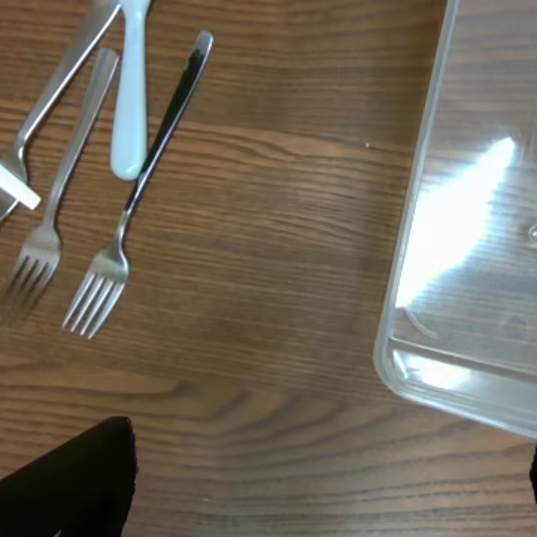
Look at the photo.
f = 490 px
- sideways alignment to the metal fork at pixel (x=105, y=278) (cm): 14.4 to the left
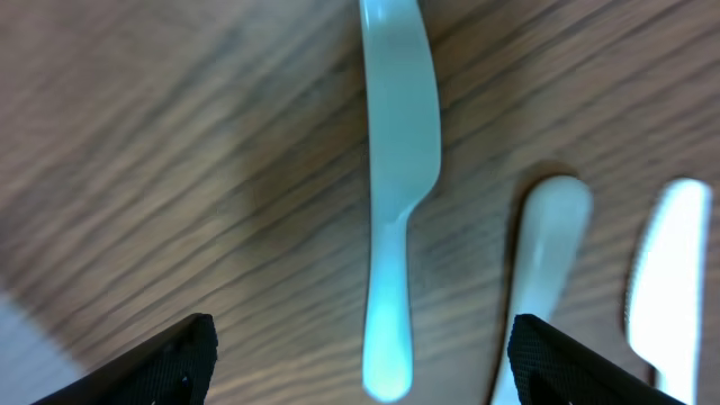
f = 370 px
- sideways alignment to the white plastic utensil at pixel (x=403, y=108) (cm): 1.4 to the right
